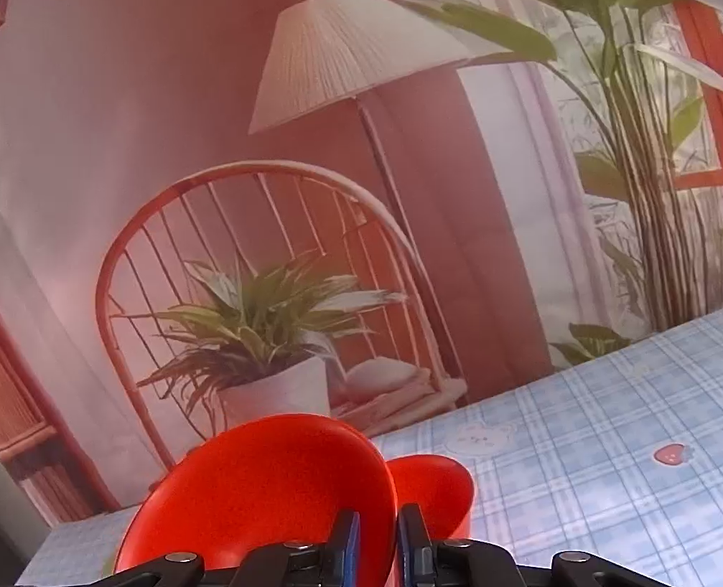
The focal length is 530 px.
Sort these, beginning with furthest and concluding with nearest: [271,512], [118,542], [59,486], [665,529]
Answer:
[59,486] > [118,542] > [665,529] > [271,512]

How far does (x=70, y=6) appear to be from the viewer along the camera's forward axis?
510 mm

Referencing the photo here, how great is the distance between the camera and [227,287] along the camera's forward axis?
61.0 cm

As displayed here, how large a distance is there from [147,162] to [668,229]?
60.7cm

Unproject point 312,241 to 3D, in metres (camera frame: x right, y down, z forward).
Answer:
(-0.054, -0.058, 0.592)

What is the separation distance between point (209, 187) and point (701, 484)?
54.4 centimetres

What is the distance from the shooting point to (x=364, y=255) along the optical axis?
1.959 feet

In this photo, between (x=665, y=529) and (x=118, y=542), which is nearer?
(x=665, y=529)

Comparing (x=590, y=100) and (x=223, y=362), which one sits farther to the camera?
(x=223, y=362)

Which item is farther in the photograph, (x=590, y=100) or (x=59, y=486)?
(x=59, y=486)

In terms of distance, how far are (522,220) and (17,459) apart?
2.658ft

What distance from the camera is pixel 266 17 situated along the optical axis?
51.6 centimetres

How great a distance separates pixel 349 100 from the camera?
1.779 ft

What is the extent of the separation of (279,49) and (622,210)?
1.363 ft

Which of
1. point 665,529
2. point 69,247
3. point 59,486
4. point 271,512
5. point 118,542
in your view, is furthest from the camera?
point 59,486

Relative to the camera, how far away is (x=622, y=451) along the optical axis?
357 mm

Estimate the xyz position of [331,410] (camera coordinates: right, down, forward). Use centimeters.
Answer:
(-3.8, 14.3, 65.0)

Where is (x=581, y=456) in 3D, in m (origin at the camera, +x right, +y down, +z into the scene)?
(0.169, 0.120, 0.371)

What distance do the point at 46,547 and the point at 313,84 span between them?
0.673 m

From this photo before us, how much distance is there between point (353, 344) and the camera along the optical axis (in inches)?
24.81

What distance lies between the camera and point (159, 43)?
1.726ft

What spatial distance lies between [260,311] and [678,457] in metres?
0.464

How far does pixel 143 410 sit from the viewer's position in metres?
0.666
